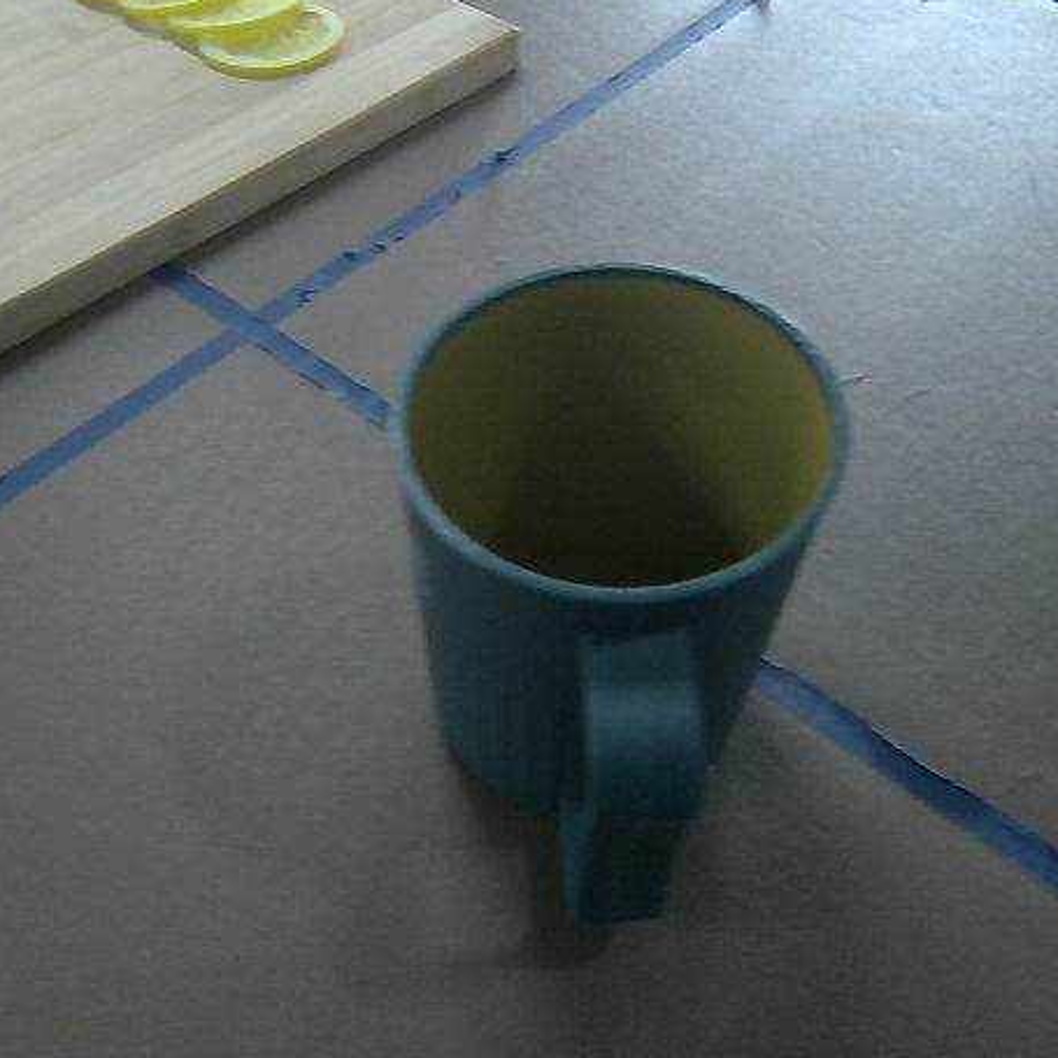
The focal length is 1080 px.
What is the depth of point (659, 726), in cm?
16.7
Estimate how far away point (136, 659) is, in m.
0.273
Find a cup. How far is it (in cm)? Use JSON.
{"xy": [622, 431], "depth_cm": 25.0}
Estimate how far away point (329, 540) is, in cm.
29.7
